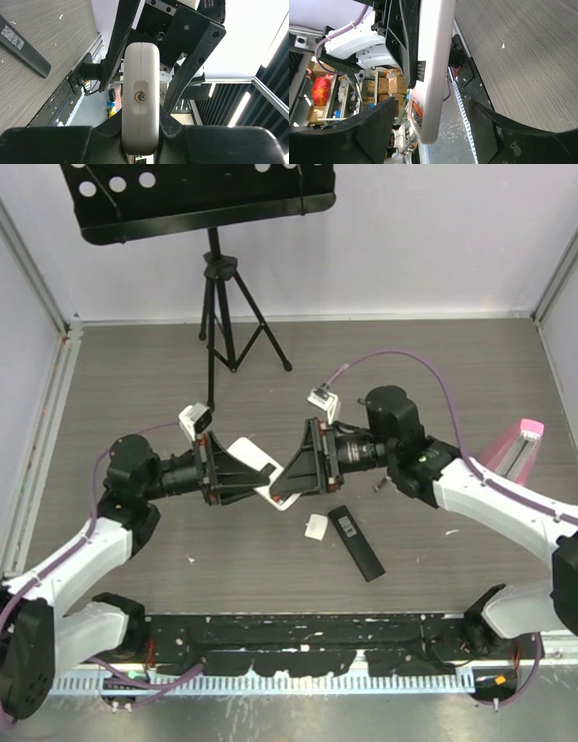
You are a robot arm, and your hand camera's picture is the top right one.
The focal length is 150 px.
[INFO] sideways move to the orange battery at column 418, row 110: Left by 0.011 m
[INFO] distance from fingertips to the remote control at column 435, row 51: 0.059 m
